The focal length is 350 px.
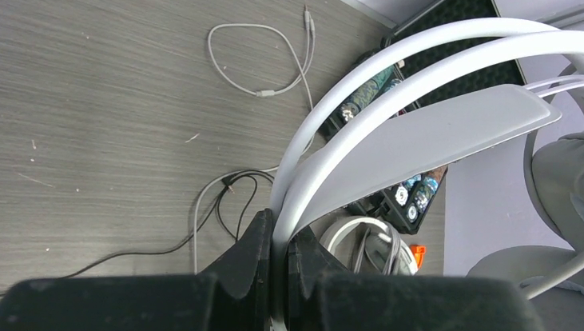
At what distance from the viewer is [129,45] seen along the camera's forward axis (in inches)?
17.70

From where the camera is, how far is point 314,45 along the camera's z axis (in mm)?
647

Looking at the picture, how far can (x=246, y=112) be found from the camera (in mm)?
550

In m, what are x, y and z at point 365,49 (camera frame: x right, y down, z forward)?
(0.153, -0.243, 0.734)

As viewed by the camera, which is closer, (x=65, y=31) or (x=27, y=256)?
(x=27, y=256)

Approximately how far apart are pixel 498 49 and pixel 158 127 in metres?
0.44

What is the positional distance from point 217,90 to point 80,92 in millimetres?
183

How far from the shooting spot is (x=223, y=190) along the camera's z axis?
0.52 m

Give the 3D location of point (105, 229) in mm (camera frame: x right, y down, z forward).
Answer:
(-231, 79, 416)

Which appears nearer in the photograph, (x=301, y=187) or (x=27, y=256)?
(x=301, y=187)

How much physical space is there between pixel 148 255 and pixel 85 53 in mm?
265

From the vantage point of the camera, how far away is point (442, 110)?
4.62 inches

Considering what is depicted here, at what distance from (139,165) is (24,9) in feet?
0.70

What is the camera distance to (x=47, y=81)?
1.285ft

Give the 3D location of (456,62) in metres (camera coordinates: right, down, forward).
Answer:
(0.045, -0.028, 0.097)

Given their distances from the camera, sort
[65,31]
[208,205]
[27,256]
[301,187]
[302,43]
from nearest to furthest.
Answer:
[301,187], [27,256], [65,31], [208,205], [302,43]

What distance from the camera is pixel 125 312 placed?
1.20 inches

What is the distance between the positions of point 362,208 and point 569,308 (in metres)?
0.48

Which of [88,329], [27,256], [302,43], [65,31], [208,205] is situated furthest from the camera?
[302,43]

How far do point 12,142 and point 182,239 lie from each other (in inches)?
8.89

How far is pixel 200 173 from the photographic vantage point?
496mm

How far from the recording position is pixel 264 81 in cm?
57.6

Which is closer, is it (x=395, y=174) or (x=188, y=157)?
(x=395, y=174)
